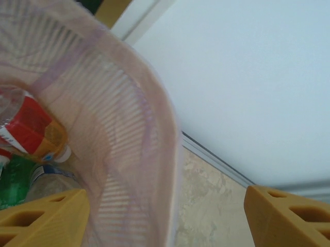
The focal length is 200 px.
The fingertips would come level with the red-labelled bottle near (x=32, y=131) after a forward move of 12 centimeters.
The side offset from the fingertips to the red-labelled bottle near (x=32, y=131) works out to 14 centimeters left.
